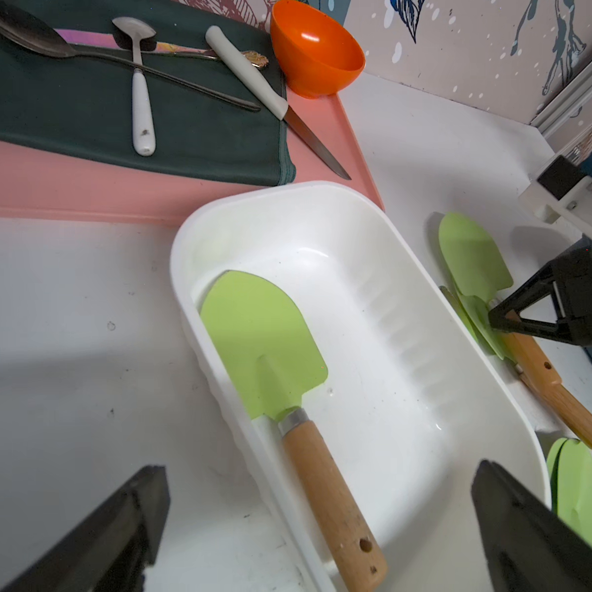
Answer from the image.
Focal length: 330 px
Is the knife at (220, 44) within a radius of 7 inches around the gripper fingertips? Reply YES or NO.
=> NO.
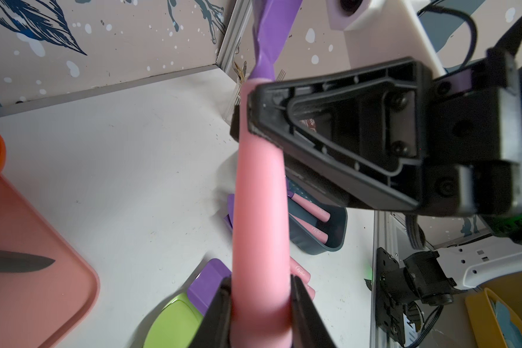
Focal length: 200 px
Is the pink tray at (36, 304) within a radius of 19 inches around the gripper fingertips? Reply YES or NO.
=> YES.
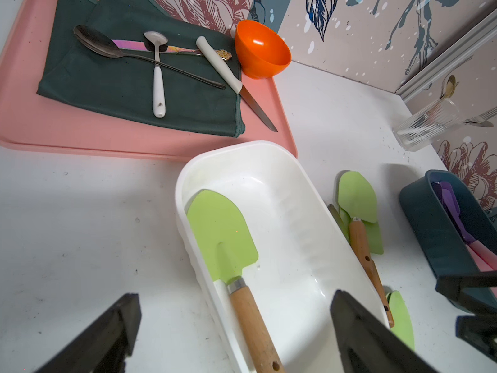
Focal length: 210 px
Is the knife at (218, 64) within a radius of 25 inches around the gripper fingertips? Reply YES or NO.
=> YES.
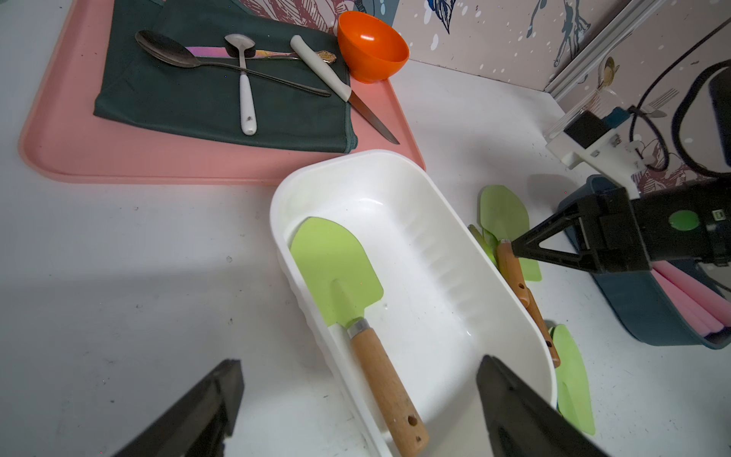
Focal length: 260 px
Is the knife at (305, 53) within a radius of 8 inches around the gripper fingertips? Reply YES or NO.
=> NO.
